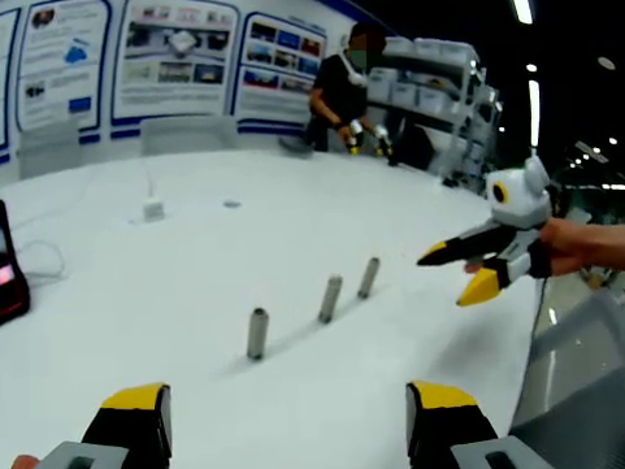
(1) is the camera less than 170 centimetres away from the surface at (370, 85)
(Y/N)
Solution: N.
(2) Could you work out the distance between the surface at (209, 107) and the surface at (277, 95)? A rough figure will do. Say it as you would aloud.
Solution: Sixty-eight centimetres.
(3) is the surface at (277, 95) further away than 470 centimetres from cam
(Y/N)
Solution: N.
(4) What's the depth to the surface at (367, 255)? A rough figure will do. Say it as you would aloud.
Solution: Forty-seven centimetres.
